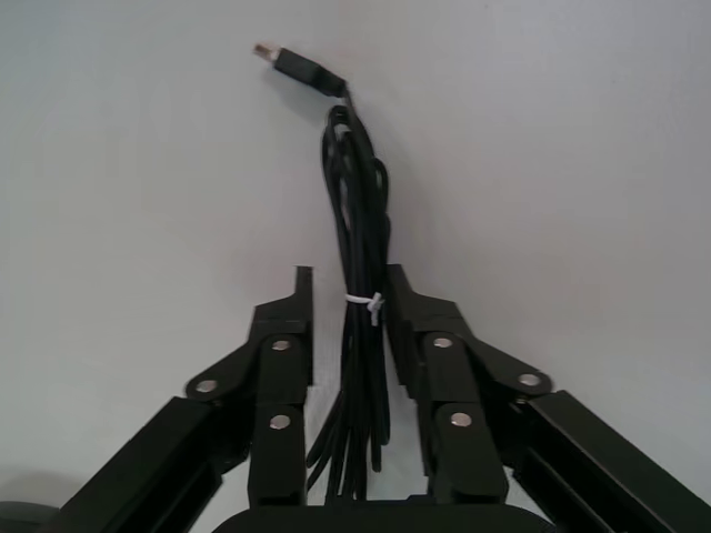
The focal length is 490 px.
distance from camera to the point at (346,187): 0.162 meters
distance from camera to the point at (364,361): 0.166 meters
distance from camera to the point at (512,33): 0.169 meters
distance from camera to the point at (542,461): 0.099 meters
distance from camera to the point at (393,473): 0.179 meters
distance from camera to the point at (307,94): 0.182 meters
